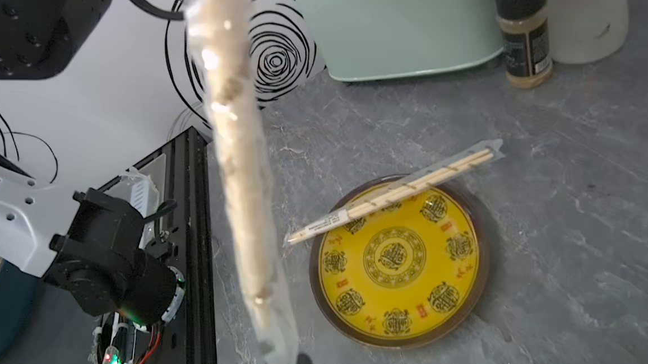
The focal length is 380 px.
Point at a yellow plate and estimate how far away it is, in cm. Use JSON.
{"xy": [399, 267], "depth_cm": 32.1}
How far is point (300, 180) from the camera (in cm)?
45.3
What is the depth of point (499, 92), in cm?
38.5
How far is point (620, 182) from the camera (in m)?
0.280
